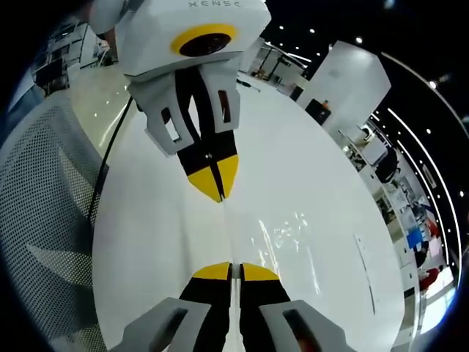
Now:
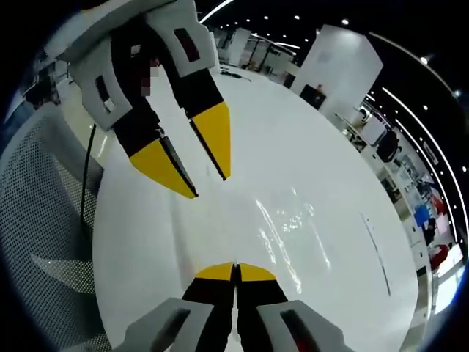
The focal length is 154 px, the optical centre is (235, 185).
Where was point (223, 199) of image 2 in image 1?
[225, 209]
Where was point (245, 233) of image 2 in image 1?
[243, 243]
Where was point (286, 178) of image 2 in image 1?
[285, 193]
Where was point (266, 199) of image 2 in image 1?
[264, 213]
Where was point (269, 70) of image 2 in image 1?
[277, 80]
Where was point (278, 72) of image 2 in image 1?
[287, 84]
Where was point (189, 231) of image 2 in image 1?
[190, 237]
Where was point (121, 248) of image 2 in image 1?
[122, 247]
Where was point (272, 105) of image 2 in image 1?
[279, 118]
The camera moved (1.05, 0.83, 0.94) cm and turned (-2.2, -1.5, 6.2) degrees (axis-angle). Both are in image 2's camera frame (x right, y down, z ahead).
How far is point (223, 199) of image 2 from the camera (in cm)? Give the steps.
In image 1: (225, 209)
Lens distortion: small
Without the rotation = (225, 209) rotated by (2.2, 1.5, -6.2) degrees = (231, 204)
Parallax in x = 231 - 223 = 8 px, too small to triangulate
Depth ≈ 22.2 cm
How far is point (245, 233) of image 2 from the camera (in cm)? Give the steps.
In image 1: (243, 243)
Lens distortion: small
Without the rotation = (243, 243) rotated by (2.2, 1.5, -6.2) degrees = (253, 235)
Parallax in x = 253 - 245 = 8 px, too small to triangulate
Depth ≈ 19.9 cm
